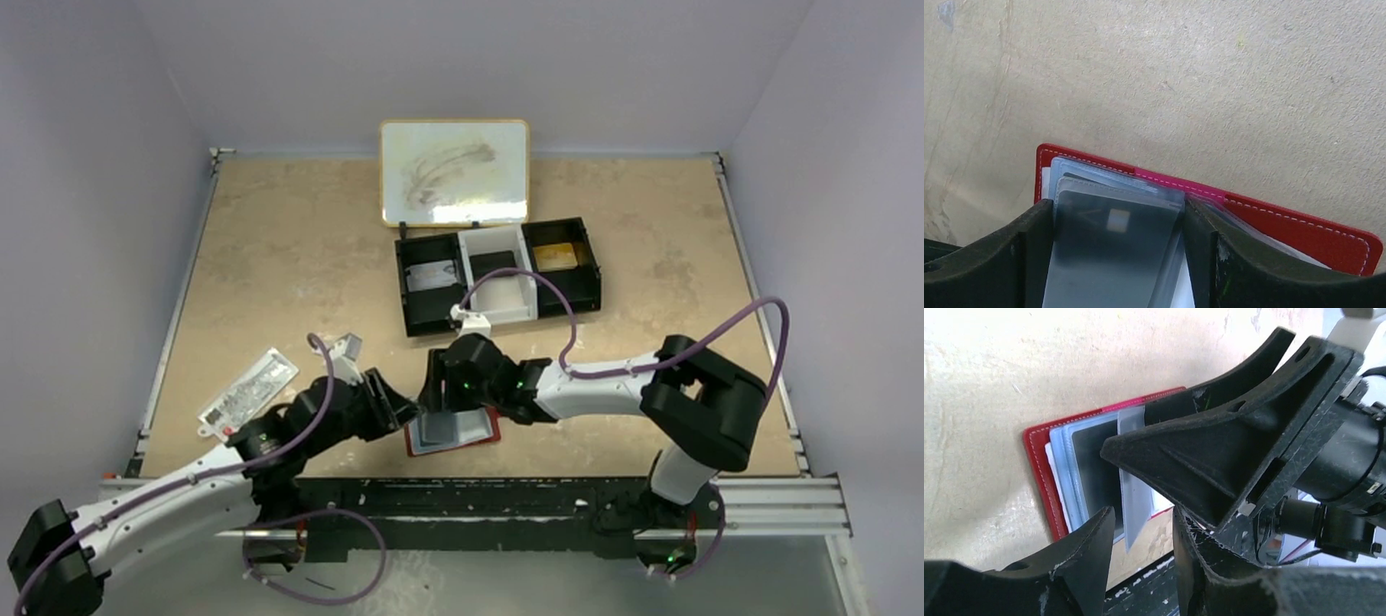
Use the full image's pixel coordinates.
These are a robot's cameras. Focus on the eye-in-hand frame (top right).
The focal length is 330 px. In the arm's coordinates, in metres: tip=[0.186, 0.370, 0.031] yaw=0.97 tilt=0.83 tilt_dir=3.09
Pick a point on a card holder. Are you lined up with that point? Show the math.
Card holder: at (1284, 221)
Spot straight below the gripper: (1118, 206)
Error right in the image ≈ 0.067 m
Error up in the image ≈ -0.002 m
Image right, in the arm's axes = (cos(yaw), sin(yaw)) = (cos(0.97), sin(0.97)) = (0.565, 0.825)
Image up, in the arm's axes = (-sin(yaw), cos(yaw)) = (-0.825, 0.565)
Move = error right * image right + error up * image up = 0.067 * (0.565, 0.825) + (-0.002) * (-0.825, 0.565) = (0.040, 0.054) m
Goal = tip + move = (0.186, 0.370) + (0.040, 0.054) = (0.226, 0.424) m
Distance to move = sqrt(0.040^2 + 0.054^2) = 0.067 m
Lined up (within 0.02 m)? 0.067 >= 0.02, so no
